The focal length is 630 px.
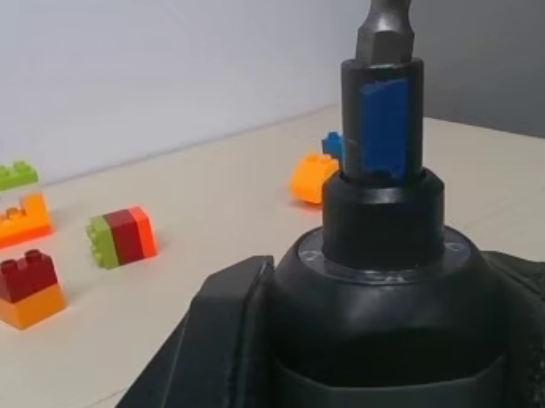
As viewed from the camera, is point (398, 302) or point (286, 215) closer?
point (398, 302)

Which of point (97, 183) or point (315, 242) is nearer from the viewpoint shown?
point (315, 242)

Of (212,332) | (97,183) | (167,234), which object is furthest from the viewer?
(97,183)

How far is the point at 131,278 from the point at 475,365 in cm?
37.6

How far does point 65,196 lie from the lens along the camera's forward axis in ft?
2.042

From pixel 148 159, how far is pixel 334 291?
0.665 metres

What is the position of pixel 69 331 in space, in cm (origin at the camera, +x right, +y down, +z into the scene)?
(-11.9, 7.5, 37.6)

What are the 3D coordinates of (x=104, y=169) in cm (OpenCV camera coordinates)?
(-18.2, -3.7, 70.1)

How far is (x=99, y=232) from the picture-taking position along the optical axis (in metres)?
0.443

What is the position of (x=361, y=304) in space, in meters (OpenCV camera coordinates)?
(0.011, 0.012, 0.077)

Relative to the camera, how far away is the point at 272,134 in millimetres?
769

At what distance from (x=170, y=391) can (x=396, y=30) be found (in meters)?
0.049

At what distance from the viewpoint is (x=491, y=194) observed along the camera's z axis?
0.509 m

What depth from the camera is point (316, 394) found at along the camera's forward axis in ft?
0.260

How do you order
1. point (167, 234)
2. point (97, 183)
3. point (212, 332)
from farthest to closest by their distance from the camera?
point (97, 183), point (167, 234), point (212, 332)

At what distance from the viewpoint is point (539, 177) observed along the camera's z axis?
534 mm

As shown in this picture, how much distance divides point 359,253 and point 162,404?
0.100 ft

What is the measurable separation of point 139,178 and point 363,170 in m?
0.592

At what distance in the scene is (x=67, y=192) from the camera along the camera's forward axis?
63.4 cm

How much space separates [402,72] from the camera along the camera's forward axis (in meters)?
0.076

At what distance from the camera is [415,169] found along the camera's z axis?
7.9cm

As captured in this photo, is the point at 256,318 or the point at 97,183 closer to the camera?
the point at 256,318
